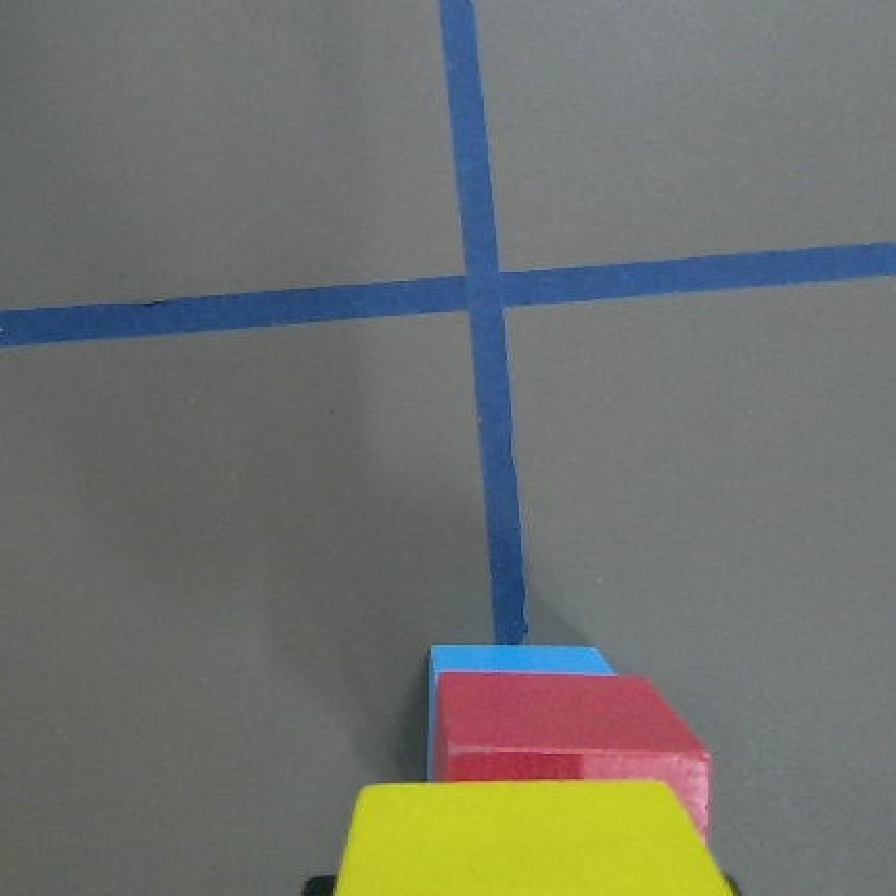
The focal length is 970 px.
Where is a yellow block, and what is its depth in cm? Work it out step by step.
Pixel: (465, 838)
Edge pixels: (348, 838), (700, 838)
Size in pixels = 700 - 348 = 352 px
Physical size: about 5.1 cm
Depth = focal length * physical size / size in pixels = 970 * 5.1 / 352 = 14.1 cm
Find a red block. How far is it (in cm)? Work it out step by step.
Pixel: (507, 727)
Edge pixels: (438, 707), (711, 765)
Size in pixels = sqrt((711 - 438)^2 + (765 - 707)^2) = 279 px
Physical size: about 5.6 cm
Depth = focal length * physical size / size in pixels = 970 * 5.6 / 279 = 19.5 cm
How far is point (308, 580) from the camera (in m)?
0.28
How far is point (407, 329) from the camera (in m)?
0.28
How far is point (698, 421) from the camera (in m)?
0.28
